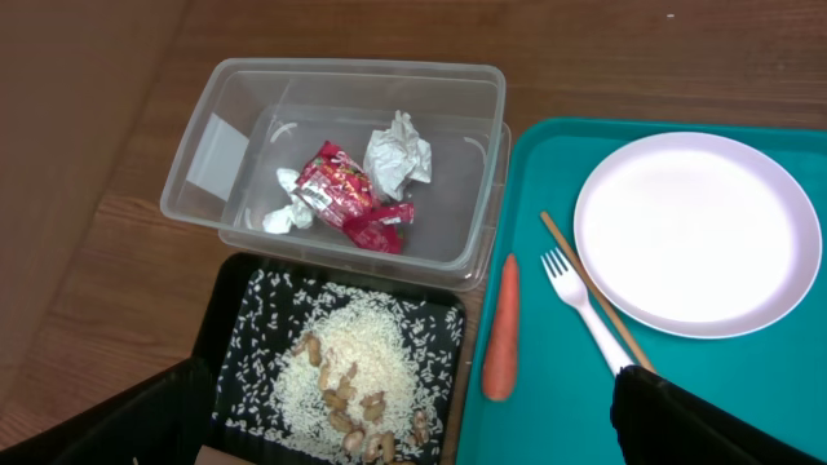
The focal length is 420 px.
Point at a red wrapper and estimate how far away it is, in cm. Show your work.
Position in the image: (334, 189)
Edge pixels: (306, 164), (401, 240)
Span in pixels = √((401 - 306)² + (240 - 164)²) = 122 px
Real span ≈ 12.3 cm
Distance = focal length · real span / span in pixels = 420 · 12.3 / 122 = 42.3 cm
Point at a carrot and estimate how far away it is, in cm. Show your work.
Position in the image: (504, 341)
Edge pixels: (495, 400), (517, 264)
Span in pixels = √((517 - 495)² + (400 - 264)²) = 138 px
Real span ≈ 12.3 cm
Distance = focal length · real span / span in pixels = 420 · 12.3 / 138 = 37.4 cm
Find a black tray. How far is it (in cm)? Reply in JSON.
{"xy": [228, 439], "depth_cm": 42.5}
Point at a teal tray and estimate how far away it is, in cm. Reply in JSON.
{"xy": [756, 373], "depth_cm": 33.3}
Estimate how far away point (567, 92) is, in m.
0.452
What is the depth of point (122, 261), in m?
0.533
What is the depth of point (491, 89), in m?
0.371
